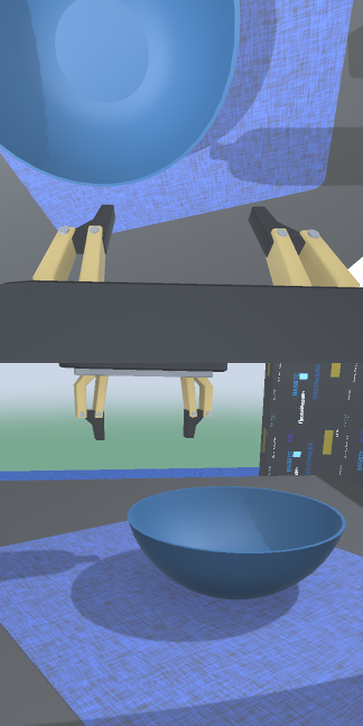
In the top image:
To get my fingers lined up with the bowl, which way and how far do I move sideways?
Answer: left 8.1 centimeters
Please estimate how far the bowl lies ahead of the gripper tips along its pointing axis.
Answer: approx. 11.7 centimeters
